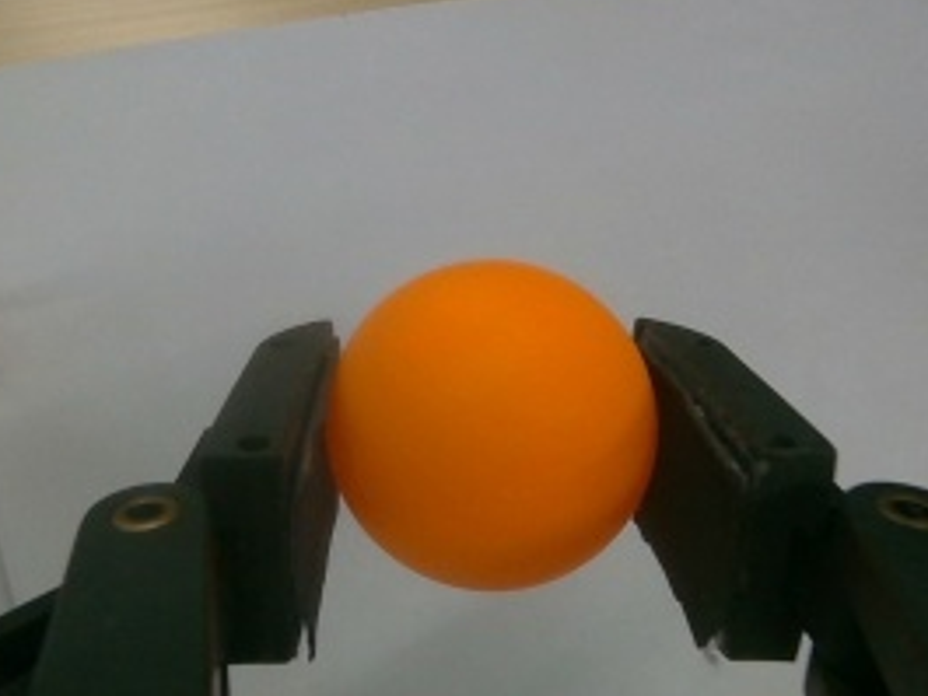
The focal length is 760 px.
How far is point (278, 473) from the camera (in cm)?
6.8
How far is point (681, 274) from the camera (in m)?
0.274
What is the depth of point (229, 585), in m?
0.071
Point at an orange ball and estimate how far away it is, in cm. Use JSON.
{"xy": [495, 400], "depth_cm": 6.8}
